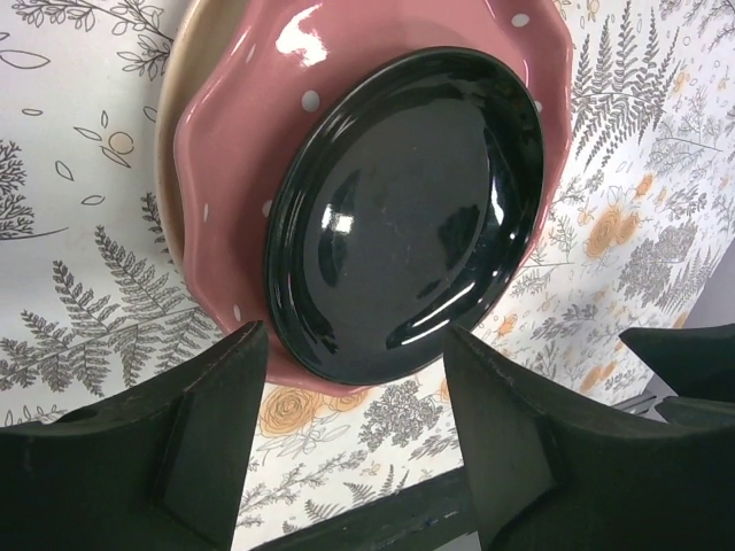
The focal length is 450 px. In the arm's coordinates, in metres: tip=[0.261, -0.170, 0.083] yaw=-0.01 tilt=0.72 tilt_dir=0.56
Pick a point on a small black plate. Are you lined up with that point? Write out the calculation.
Small black plate: pixel (404, 209)
Going straight down, the gripper lands at: (306, 294)
Gap right in the image ≈ 0.053 m
Gap up in the image ≈ 0.021 m
Image right, in the arm's axes = (cos(yaw), sin(yaw)) = (cos(-0.01), sin(-0.01)) = (1.000, -0.010)
Image up, in the arm's axes = (-sin(yaw), cos(yaw)) = (0.010, 1.000)
Move = gap right × image right + gap up × image up = 0.053 × (1.000, -0.010) + 0.021 × (0.010, 1.000) = (0.053, 0.020) m
Target = tip + move = (0.261, -0.170) + (0.053, 0.020) = (0.314, -0.150) m
Distance to move = √(0.053² + 0.020²) = 0.057 m
Lined up (within 0.02 m)? 0.057 ≥ 0.02, so no
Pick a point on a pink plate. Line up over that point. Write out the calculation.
Pink plate: pixel (296, 54)
Going straight down, the gripper lands at: (306, 294)
Gap right in the image ≈ 0.010 m (measured parallel to the ground, though from here the point appears left of the landing spot)
Gap up in the image ≈ 0.081 m
Image right, in the arm's axes = (cos(yaw), sin(yaw)) = (cos(-0.01), sin(-0.01)) = (1.000, -0.010)
Image up, in the arm's axes = (-sin(yaw), cos(yaw)) = (0.010, 1.000)
Move = gap right × image right + gap up × image up = 0.010 × (1.000, -0.010) + 0.081 × (0.010, 1.000) = (0.011, 0.081) m
Target = tip + move = (0.261, -0.170) + (0.011, 0.081) = (0.272, -0.089) m
Distance to move = √(0.011² + 0.081²) = 0.082 m
Lined up already (within 0.02 m)? 0.082 ≥ 0.02, so no
